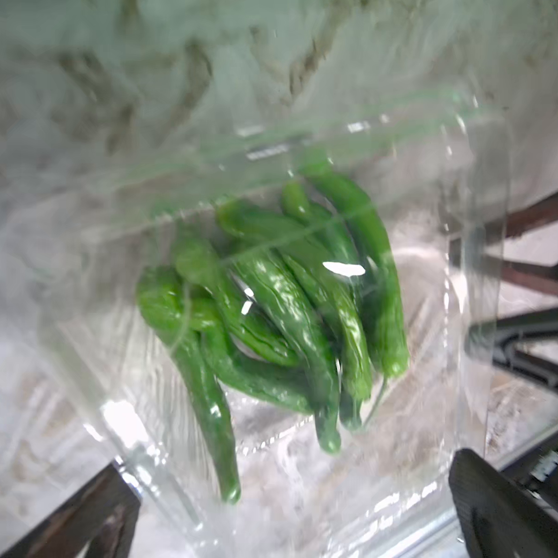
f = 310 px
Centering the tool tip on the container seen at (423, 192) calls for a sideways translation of 6.6 centimetres right.
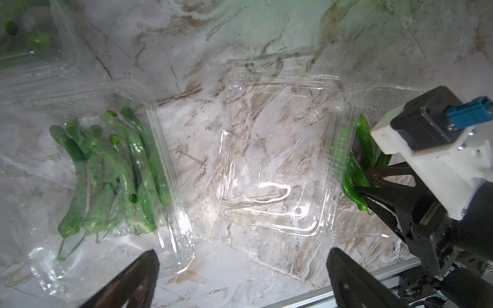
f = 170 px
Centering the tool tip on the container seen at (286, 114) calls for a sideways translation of 5.4 centimetres right.
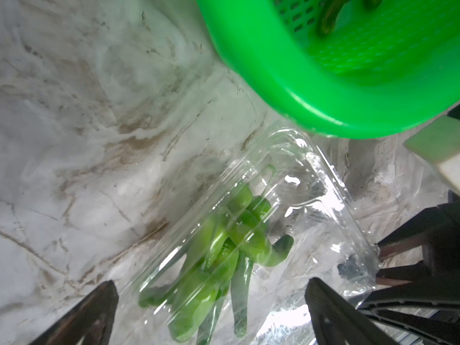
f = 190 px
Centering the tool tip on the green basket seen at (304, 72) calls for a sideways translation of 2.6 centimetres right.
